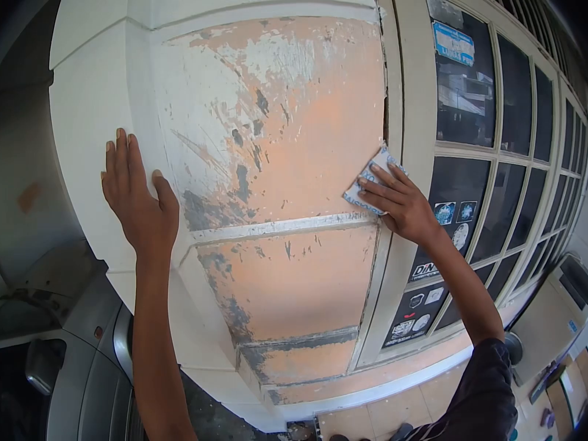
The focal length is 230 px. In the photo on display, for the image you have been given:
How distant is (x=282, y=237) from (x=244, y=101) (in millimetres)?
214

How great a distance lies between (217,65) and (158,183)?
0.167 m

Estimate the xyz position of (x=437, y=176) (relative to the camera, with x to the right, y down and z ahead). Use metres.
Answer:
(1.640, -0.516, 2.176)

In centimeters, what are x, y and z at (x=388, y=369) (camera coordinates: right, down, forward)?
(41.5, 64.0, 75.9)

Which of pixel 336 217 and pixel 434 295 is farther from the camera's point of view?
pixel 434 295

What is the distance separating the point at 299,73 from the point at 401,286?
498mm

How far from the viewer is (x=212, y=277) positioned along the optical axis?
0.385 m

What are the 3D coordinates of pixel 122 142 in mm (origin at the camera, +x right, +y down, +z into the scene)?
(-188, -89, 185)

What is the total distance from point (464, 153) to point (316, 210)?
331mm

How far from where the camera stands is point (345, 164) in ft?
1.039

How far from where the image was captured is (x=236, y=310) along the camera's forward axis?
43.4 cm

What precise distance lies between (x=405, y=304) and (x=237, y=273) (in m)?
0.471

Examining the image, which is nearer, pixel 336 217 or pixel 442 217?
pixel 336 217

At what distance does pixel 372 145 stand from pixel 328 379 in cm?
80.9

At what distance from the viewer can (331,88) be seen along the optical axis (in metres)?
0.262

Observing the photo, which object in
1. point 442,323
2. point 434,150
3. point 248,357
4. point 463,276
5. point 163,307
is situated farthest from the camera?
point 442,323

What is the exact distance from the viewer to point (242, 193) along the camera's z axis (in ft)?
1.046

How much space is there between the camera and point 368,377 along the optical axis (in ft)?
2.516

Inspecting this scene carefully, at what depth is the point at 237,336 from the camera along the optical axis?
19.18 inches

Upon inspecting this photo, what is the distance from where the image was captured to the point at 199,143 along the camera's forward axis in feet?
0.905

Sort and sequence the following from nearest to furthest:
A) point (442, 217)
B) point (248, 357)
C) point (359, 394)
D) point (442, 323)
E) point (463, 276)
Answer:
point (463, 276), point (442, 217), point (248, 357), point (442, 323), point (359, 394)

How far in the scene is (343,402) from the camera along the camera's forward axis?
0.940m

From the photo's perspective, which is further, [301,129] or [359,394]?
[359,394]
